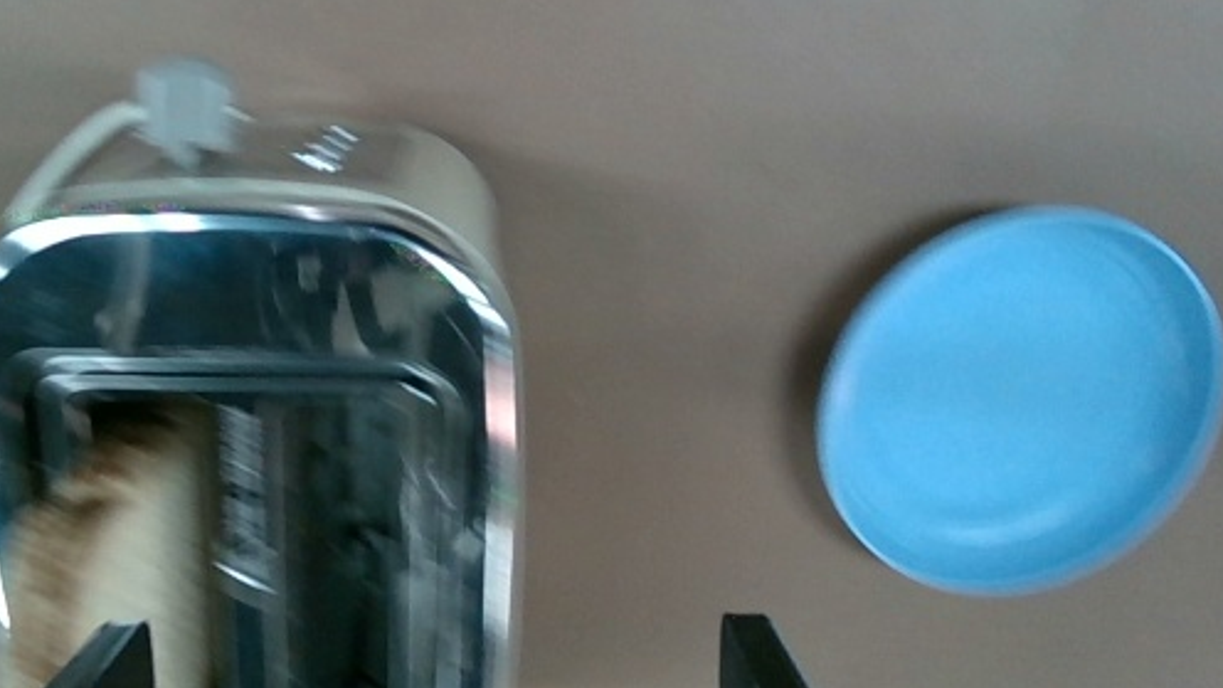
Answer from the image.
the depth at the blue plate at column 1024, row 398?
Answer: 47.3 cm from the camera.
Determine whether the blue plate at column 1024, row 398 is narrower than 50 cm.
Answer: Yes
